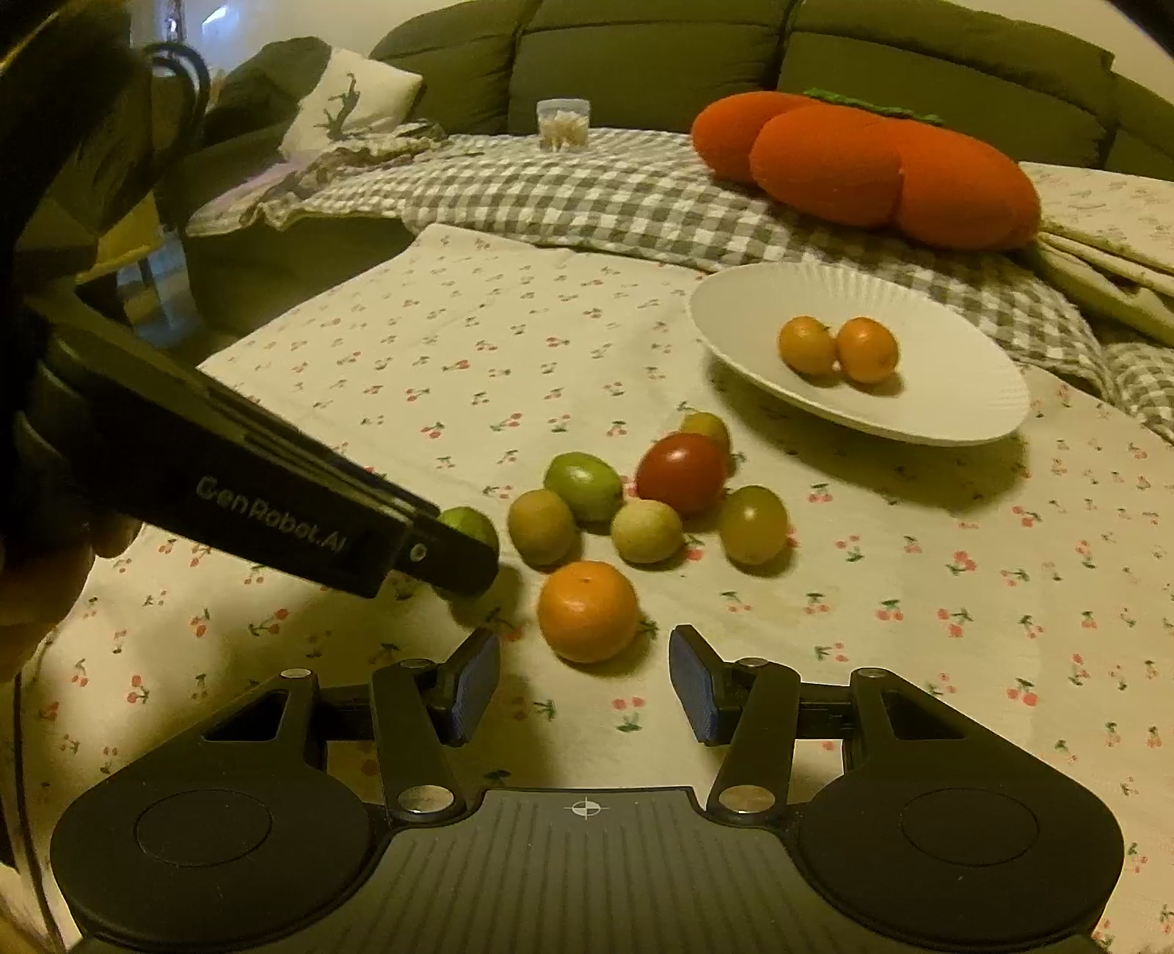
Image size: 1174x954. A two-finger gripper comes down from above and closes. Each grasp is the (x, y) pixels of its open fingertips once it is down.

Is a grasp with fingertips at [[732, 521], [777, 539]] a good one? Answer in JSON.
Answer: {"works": false, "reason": "too_narrow"}

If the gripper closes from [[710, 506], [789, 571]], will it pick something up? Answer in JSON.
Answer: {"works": true}

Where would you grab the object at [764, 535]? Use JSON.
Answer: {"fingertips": [[723, 494], [783, 583]]}

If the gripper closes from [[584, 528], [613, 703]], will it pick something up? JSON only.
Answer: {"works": false, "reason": "blocked"}

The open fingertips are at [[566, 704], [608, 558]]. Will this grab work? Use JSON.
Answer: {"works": true}

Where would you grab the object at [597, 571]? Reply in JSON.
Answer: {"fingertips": [[508, 628], [667, 619]]}

